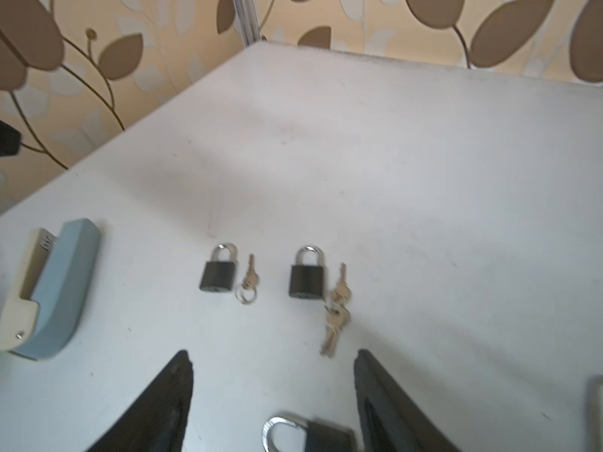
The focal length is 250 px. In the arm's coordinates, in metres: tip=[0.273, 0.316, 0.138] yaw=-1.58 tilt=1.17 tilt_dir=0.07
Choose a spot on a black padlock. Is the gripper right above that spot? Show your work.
Black padlock: pixel (319, 437)
Going straight down, the gripper lands at: (302, 405)
Error right in the image ≈ 0.010 m
Error up in the image ≈ -0.018 m
Image right, in the arm's axes = (cos(yaw), sin(yaw)) = (cos(-1.58), sin(-1.58)) = (-0.009, -1.000)
Image up, in the arm's axes = (-sin(yaw), cos(yaw)) = (1.000, -0.009)
Move = error right * image right + error up * image up = 0.010 * (-0.009, -1.000) + (-0.018) * (1.000, -0.009) = (-0.018, -0.010) m
Goal = tip + move = (0.273, 0.316) + (-0.018, -0.010) = (0.255, 0.306) m
Distance to move = sqrt((-0.018)^2 + (-0.010)^2) = 0.021 m
Lined up (within 0.02 m)? 0.021 >= 0.02, so no
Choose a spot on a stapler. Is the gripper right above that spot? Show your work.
Stapler: pixel (47, 294)
Going straight down, the gripper lands at: (302, 405)
Error right in the image ≈ -0.248 m
Error up in the image ≈ 0.089 m
Image right, in the arm's axes = (cos(yaw), sin(yaw)) = (cos(-1.58), sin(-1.58)) = (-0.009, -1.000)
Image up, in the arm's axes = (-sin(yaw), cos(yaw)) = (1.000, -0.009)
Move = error right * image right + error up * image up = -0.248 * (-0.009, -1.000) + 0.089 * (1.000, -0.009) = (0.091, 0.247) m
Goal = tip + move = (0.273, 0.316) + (0.091, 0.247) = (0.364, 0.563) m
Distance to move = sqrt(0.091^2 + 0.247^2) = 0.263 m
Lined up (within 0.02 m)? 0.263 >= 0.02, so no
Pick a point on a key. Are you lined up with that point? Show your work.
Key: pixel (338, 316)
Going straight down, the gripper lands at: (302, 405)
Error right in the image ≈ 0.036 m
Error up in the image ≈ 0.059 m
Image right, in the arm's axes = (cos(yaw), sin(yaw)) = (cos(-1.58), sin(-1.58)) = (-0.009, -1.000)
Image up, in the arm's axes = (-sin(yaw), cos(yaw)) = (1.000, -0.009)
Move = error right * image right + error up * image up = 0.036 * (-0.009, -1.000) + 0.059 * (1.000, -0.009) = (0.059, -0.037) m
Goal = tip + move = (0.273, 0.316) + (0.059, -0.037) = (0.332, 0.279) m
Distance to move = sqrt(0.059^2 + (-0.037)^2) = 0.070 m
Lined up (within 0.02 m)? 0.070 >= 0.02, so no
